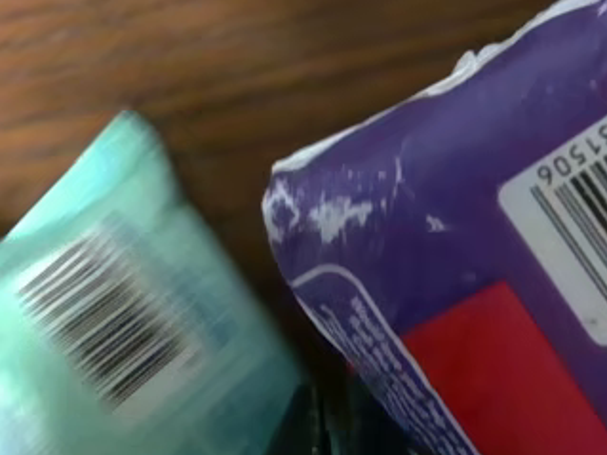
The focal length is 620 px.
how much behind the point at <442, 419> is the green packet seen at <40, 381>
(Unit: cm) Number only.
2.6
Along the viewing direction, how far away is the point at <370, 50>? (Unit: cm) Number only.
11.5
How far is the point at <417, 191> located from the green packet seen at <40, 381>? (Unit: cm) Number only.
6.9
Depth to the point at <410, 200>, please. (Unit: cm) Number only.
7.2
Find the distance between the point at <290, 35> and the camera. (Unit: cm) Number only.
11.5
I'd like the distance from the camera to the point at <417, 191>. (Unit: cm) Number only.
7.2
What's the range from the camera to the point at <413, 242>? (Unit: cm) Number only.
7.2
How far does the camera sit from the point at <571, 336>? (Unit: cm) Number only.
6.8
